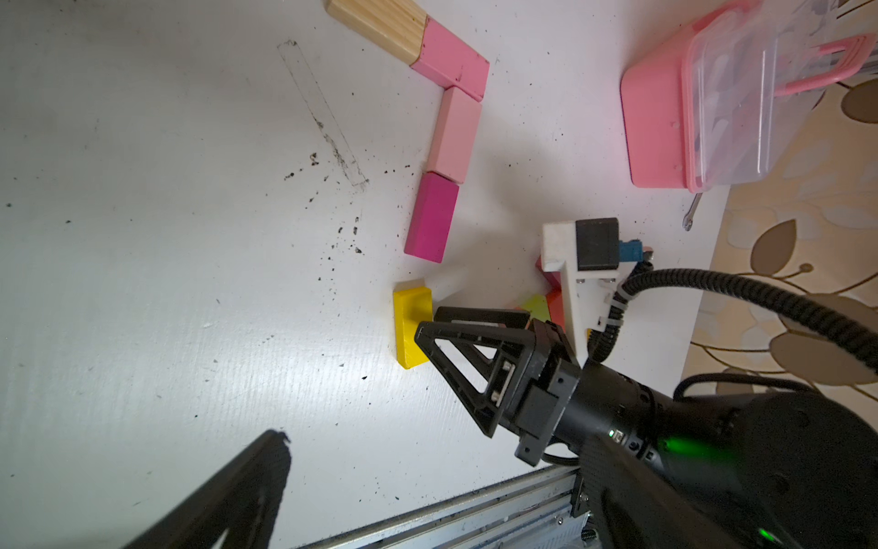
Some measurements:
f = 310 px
fingertip move to the pale pink block at (454, 136): 0.013 meters to the right, 0.070 meters up, 0.190 meters forward
the plain wood block at (381, 26) alignment move from the gripper's centerline: 0.035 meters to the left, 0.131 meters up
end effector to the plain wood block at (381, 26) axial: 0.175 meters
